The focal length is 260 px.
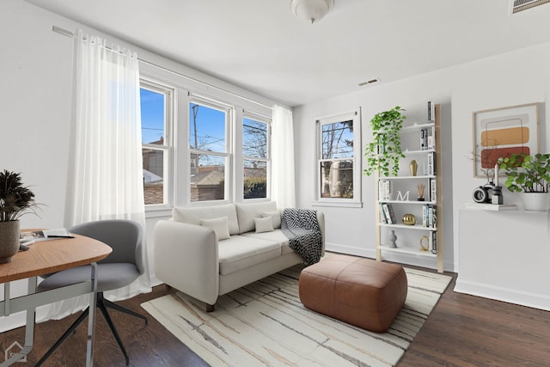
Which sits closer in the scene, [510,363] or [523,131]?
[510,363]

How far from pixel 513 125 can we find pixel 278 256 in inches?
115

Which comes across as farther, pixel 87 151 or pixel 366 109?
pixel 366 109

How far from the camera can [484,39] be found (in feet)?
8.64

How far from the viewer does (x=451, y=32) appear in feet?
8.23

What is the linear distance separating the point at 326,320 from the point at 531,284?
1909mm

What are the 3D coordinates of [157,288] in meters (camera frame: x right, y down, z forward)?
(-1.23, 1.10, 2.75)

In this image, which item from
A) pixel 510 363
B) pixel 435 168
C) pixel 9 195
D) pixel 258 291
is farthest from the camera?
pixel 435 168

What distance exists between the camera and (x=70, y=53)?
2.32 meters

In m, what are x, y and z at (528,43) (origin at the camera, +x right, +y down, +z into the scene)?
(2.65, -1.46, 2.73)

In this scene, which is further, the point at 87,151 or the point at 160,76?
the point at 160,76

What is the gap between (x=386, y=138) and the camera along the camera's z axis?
3.52 meters

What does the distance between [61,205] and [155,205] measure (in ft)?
2.87

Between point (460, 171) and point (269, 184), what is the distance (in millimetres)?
2703

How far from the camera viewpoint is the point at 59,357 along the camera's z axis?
1.64 m

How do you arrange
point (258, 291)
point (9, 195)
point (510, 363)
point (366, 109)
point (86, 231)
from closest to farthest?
point (9, 195) < point (510, 363) < point (86, 231) < point (258, 291) < point (366, 109)

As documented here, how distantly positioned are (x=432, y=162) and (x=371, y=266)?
5.68 ft

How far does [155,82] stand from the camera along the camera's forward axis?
9.71 feet

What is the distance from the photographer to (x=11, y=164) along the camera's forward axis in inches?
79.0

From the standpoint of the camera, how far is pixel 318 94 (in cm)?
422

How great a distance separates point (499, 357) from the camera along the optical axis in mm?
1637

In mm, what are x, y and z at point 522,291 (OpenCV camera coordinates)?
(2240, 982, 2373)

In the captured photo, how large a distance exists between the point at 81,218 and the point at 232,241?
1.40m
